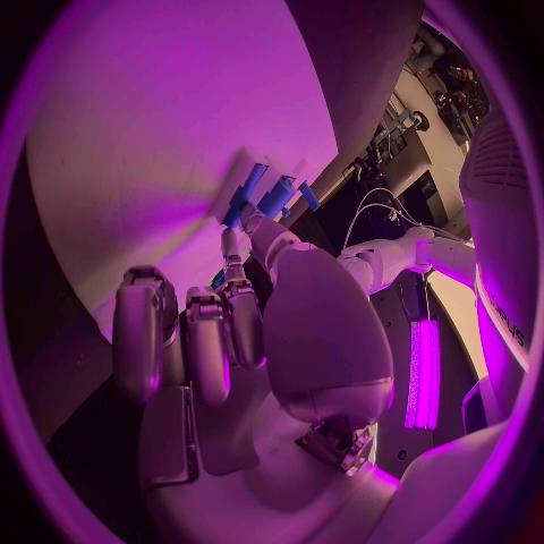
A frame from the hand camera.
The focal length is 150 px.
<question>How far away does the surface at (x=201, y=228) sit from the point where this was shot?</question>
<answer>Maybe 130 millimetres.</answer>
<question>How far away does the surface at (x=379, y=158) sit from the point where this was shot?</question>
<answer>Maybe 559 millimetres.</answer>
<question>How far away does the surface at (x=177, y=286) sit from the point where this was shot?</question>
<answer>Maybe 184 millimetres.</answer>
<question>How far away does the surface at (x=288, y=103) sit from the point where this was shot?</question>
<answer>Maybe 80 millimetres.</answer>
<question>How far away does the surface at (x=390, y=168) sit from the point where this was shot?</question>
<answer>Maybe 978 millimetres.</answer>
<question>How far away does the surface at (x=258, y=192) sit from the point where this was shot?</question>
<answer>Maybe 127 millimetres.</answer>
